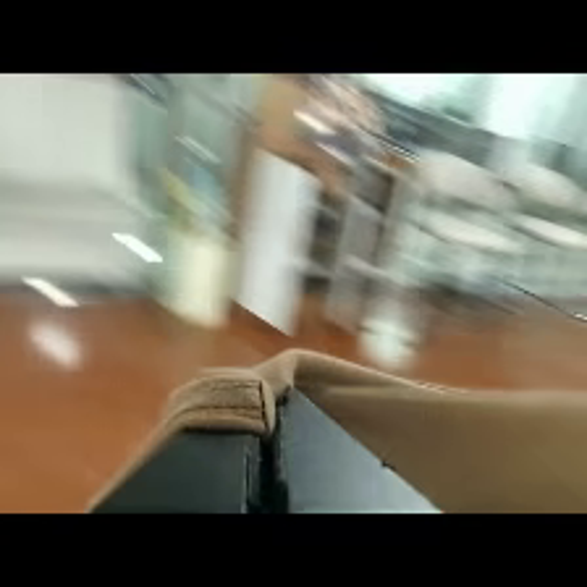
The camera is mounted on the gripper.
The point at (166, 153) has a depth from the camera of 286 centimeters.
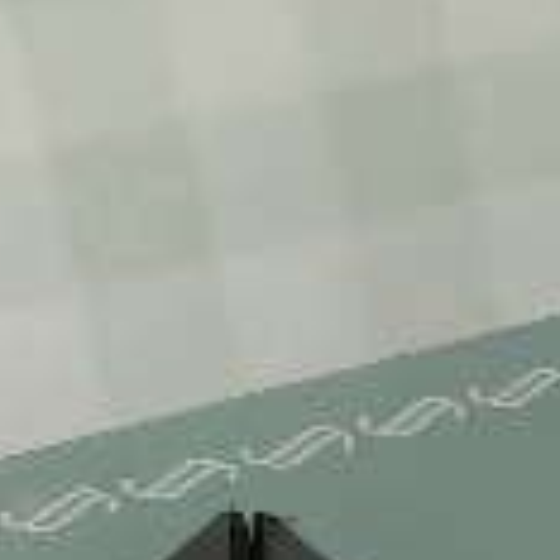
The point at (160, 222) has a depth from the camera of 32 centimeters.
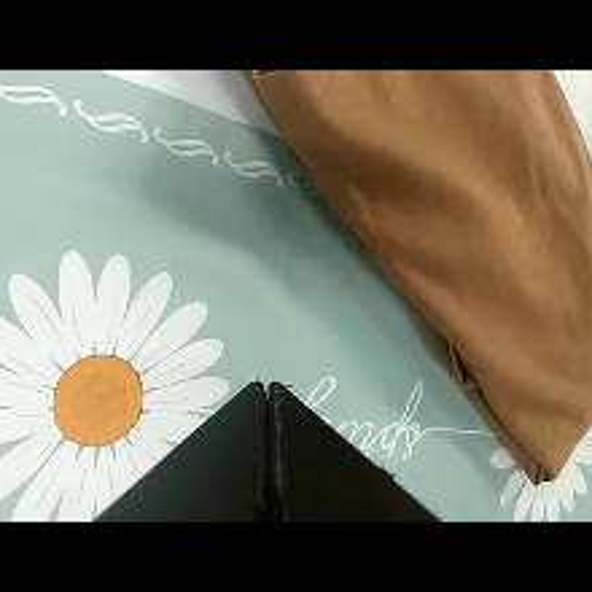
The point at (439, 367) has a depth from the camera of 38 centimeters.
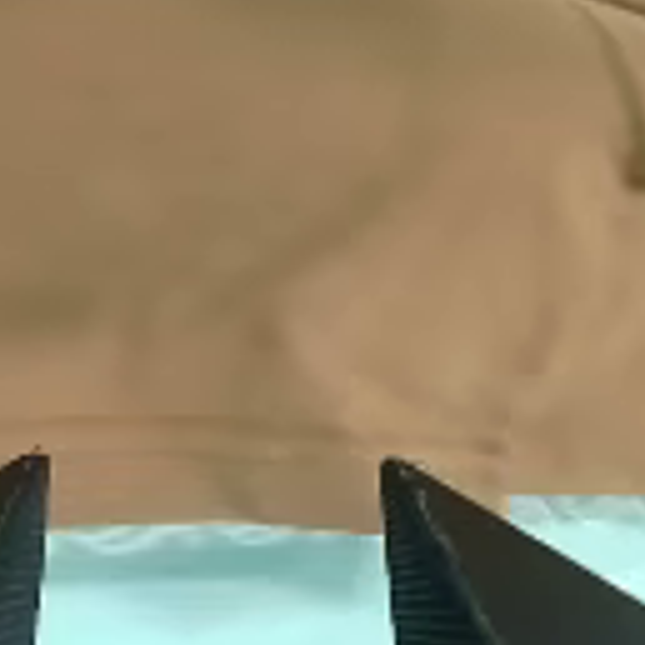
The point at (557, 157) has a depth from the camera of 31 centimeters.
